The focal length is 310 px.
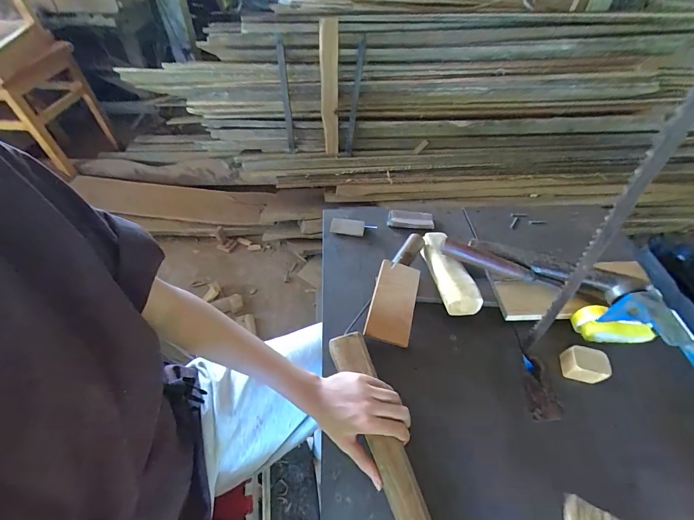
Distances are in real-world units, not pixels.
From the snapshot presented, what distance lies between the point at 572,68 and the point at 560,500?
1.682 metres

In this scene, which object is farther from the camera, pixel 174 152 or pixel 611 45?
pixel 174 152

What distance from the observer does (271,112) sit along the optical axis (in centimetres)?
150.6

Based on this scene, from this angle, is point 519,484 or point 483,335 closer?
point 519,484

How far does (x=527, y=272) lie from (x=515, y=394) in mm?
199

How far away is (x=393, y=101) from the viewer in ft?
4.776

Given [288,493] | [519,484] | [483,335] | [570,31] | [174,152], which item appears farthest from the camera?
[174,152]

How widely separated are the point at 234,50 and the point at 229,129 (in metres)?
0.339

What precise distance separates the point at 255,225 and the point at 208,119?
559mm

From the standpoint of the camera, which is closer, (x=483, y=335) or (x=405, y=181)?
(x=483, y=335)

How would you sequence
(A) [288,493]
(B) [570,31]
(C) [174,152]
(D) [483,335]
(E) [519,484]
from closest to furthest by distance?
(E) [519,484] < (D) [483,335] < (A) [288,493] < (B) [570,31] < (C) [174,152]

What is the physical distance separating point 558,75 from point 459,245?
1367mm

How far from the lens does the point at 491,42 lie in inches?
53.05

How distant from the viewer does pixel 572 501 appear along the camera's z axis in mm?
378

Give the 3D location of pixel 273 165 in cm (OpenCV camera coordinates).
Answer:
(-34.0, -44.2, 146.4)

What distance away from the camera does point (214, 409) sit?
1.446ft

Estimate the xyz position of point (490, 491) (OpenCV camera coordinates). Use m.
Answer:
(0.178, 0.287, 0.390)

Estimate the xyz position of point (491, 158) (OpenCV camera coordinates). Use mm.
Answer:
(681, -475, 1478)

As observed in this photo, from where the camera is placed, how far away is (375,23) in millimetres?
1378

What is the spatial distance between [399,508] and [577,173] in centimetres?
164.7

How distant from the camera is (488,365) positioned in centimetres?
48.9

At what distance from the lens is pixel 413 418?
0.435 meters

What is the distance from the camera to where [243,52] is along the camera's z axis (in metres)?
1.428
